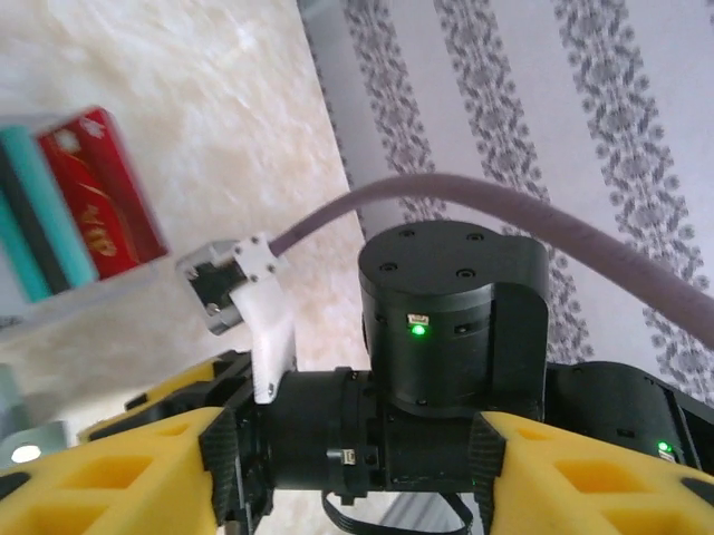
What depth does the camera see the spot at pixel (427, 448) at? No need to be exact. 19 cm
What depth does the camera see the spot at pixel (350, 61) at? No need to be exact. 68 cm
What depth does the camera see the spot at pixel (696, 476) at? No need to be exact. 6 cm
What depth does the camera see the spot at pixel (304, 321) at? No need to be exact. 47 cm
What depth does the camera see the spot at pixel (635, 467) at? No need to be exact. 7 cm
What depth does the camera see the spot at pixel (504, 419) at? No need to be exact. 8 cm
